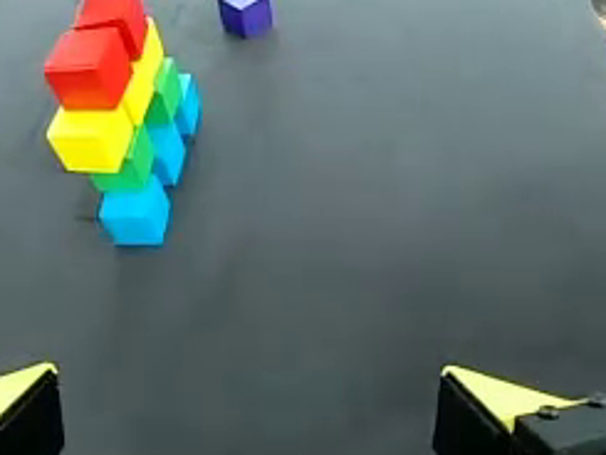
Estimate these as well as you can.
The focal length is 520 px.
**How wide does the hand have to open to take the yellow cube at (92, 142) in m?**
0.041

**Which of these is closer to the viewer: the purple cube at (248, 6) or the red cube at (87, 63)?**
red cube

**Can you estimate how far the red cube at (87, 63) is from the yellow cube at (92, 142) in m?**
0.039

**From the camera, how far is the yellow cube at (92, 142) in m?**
0.244

